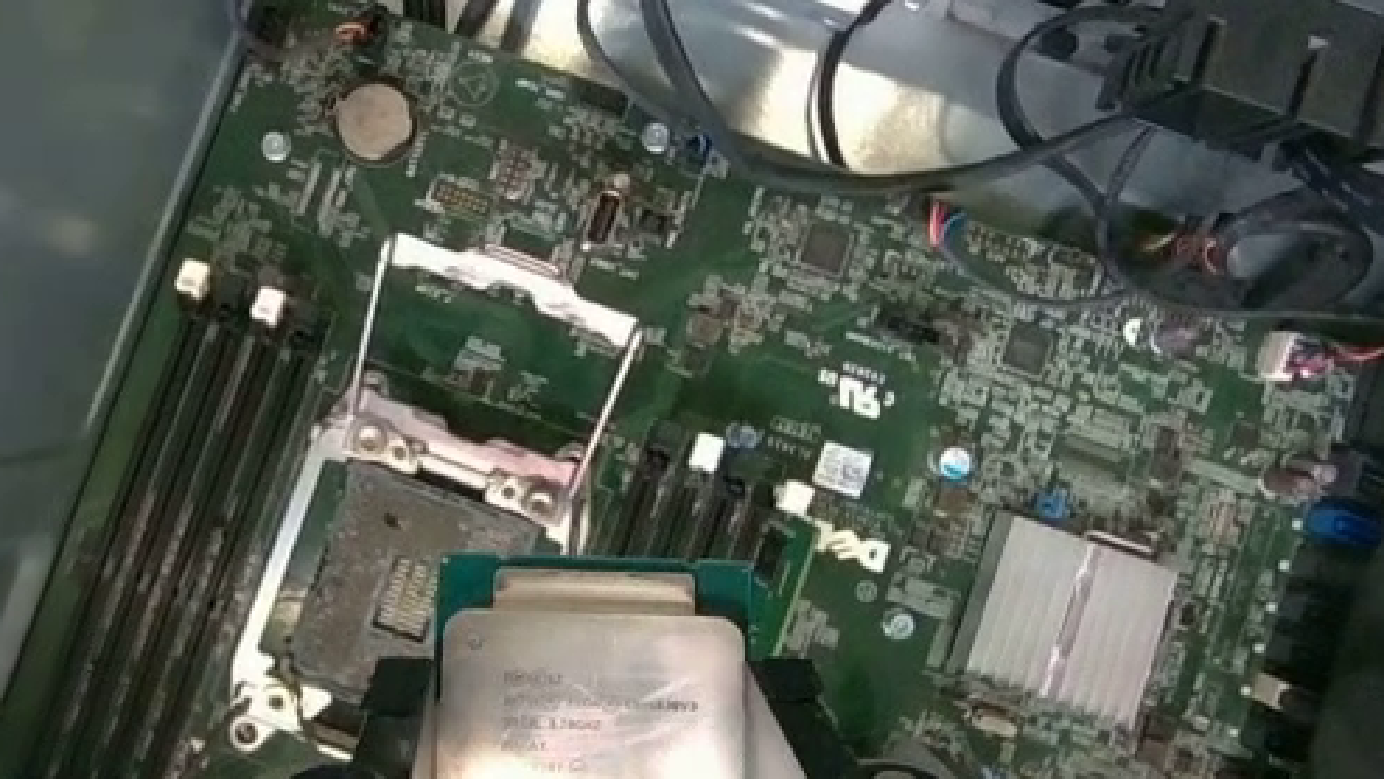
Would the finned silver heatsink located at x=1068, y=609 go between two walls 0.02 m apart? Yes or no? no
